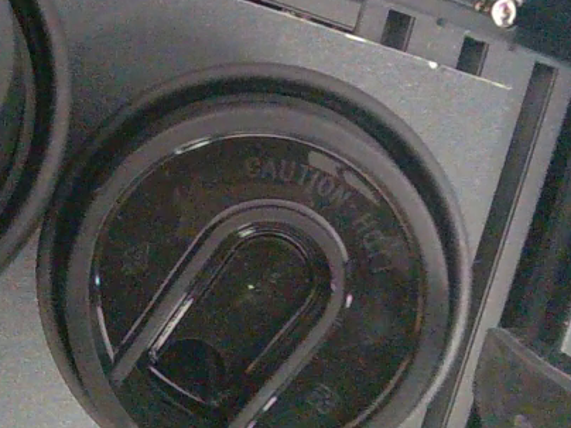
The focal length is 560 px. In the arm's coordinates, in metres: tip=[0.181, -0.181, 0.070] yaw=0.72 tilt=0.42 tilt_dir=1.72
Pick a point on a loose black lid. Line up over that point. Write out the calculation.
Loose black lid: at (252, 328)
Going straight down, the gripper lands at: (214, 337)
Offset right in the image ~ 0.007 m
Offset up in the image ~ 0.000 m
Image right, in the arm's axes = (cos(yaw), sin(yaw)) = (cos(0.72), sin(0.72)) = (0.752, 0.659)
Image up, in the arm's axes = (-sin(yaw), cos(yaw)) = (-0.659, 0.752)
Move = offset right * image right + offset up * image up = 0.007 * (0.752, 0.659) + 0.000 * (-0.659, 0.752) = (0.005, 0.005) m
Target = tip + move = (0.181, -0.181) + (0.005, 0.005) = (0.186, -0.176) m
Distance to move = sqrt(0.005**2 + 0.005**2) = 0.007 m
Lined up before the move (within 0.02 m)? 0.007 < 0.02, so yes
